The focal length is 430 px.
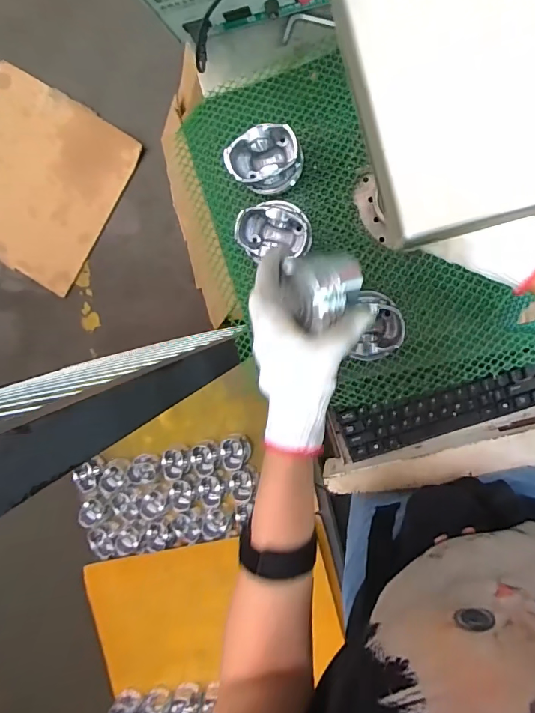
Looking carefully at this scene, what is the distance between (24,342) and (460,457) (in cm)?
142.2

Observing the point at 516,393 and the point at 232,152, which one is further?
the point at 516,393

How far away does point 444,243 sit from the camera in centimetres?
37.9

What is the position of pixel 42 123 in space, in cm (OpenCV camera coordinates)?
(-72.0, -76.1, 139.3)

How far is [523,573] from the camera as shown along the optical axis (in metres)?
0.257

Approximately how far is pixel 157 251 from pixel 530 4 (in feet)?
4.693

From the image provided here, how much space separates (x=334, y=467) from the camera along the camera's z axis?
656mm

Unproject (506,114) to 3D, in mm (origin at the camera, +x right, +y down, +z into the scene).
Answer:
(74, -75, 116)

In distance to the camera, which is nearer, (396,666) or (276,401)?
(396,666)

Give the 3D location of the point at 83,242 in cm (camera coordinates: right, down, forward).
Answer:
(-60.0, -39.2, 147.4)

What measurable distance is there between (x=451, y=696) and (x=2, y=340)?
1637 millimetres

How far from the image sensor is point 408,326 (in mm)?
496

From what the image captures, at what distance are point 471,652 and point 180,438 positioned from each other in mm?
1022

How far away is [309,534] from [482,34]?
35.2 cm

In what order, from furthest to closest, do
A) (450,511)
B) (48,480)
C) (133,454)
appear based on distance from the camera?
1. (133,454)
2. (450,511)
3. (48,480)

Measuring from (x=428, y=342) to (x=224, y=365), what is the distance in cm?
27.5

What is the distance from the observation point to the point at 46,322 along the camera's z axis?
1.522 meters

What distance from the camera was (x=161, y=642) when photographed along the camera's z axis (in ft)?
4.404

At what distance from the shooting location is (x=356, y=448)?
634 millimetres

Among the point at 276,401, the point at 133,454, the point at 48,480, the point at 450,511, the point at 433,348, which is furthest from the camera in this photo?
the point at 133,454

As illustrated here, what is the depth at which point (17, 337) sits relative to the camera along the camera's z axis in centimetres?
152.5

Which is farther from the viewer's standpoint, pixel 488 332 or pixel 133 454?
pixel 133 454

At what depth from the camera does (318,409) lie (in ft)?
1.124
